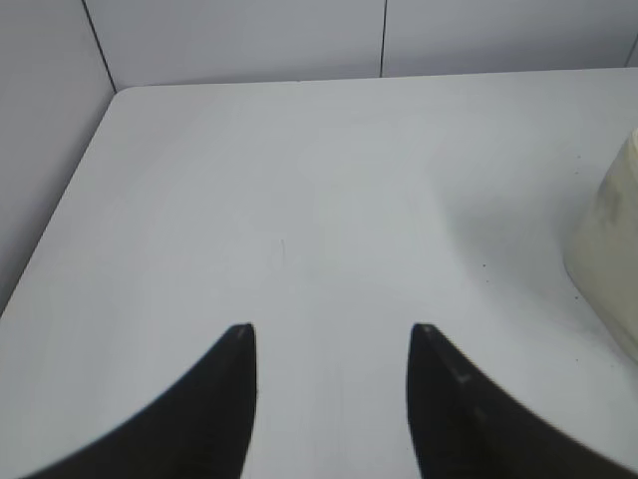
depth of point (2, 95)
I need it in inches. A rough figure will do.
19
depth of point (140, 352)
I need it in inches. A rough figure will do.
16
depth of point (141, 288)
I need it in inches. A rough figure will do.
18
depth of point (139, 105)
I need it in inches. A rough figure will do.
27
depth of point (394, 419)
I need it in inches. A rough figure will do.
14
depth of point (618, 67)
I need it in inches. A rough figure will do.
30
